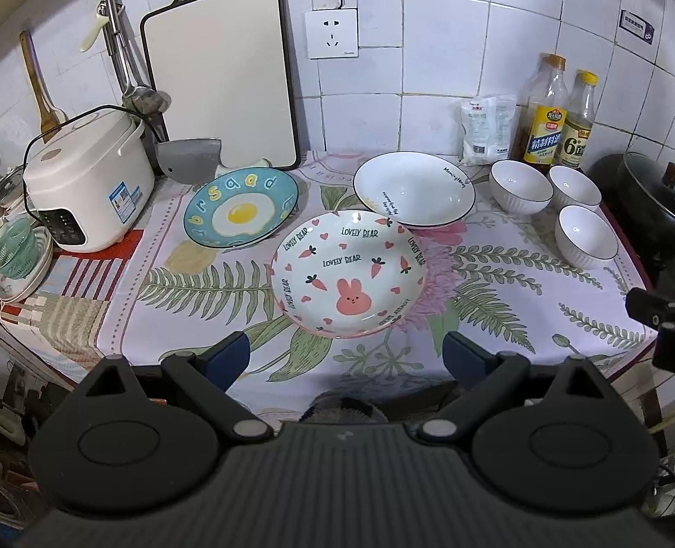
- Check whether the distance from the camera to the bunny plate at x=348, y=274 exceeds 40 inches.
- No
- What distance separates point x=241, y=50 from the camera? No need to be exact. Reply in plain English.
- The z-distance from the camera to point x=241, y=50 is 17 inches.
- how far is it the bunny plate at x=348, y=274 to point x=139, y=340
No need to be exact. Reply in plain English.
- Measured in 3D, the distance from the bunny plate at x=348, y=274 to point x=139, y=340 is 12 inches.
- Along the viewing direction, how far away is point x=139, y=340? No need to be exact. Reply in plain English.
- In camera coordinates, point x=139, y=340 has a depth of 15 inches.
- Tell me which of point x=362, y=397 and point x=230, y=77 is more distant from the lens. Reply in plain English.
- Comparing point x=362, y=397 with point x=230, y=77, the object at greater depth is point x=230, y=77.
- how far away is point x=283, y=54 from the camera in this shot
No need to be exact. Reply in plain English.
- Relative to the camera, point x=283, y=54 sits at a depth of 17 inches.
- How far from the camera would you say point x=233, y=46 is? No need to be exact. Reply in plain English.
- Point x=233, y=46 appears at a camera distance of 17 inches.
